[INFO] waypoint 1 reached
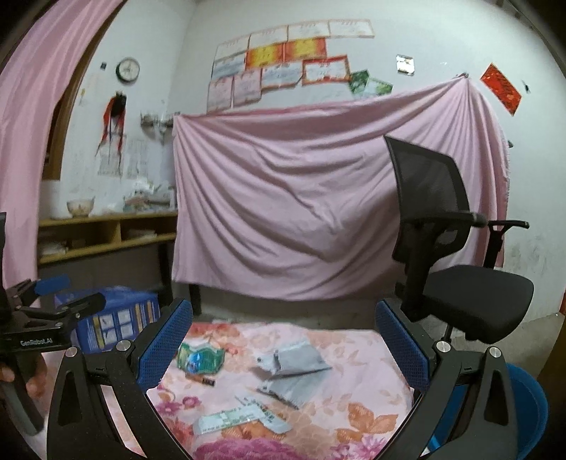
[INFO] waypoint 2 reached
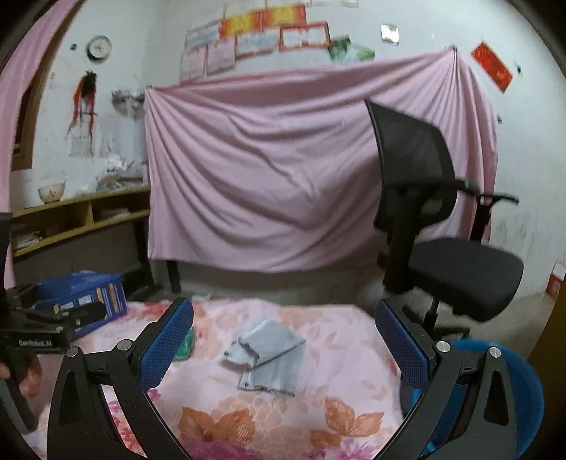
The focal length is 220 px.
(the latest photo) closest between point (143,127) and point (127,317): point (127,317)
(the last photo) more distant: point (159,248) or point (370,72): point (159,248)
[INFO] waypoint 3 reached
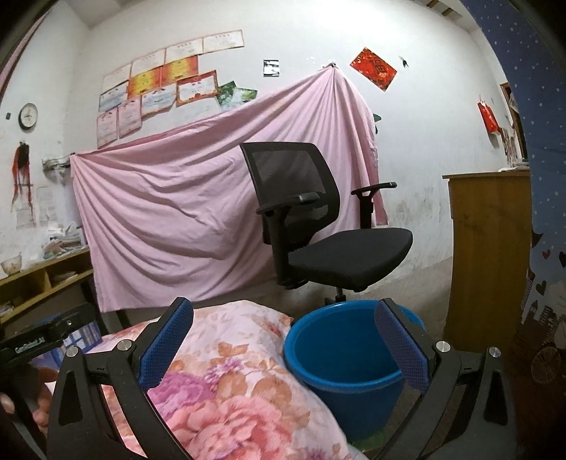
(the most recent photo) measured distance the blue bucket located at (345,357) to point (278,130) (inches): 45.4
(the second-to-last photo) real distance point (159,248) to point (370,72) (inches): 57.2
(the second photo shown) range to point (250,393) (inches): 7.1
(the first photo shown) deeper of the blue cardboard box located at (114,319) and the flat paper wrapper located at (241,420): blue cardboard box
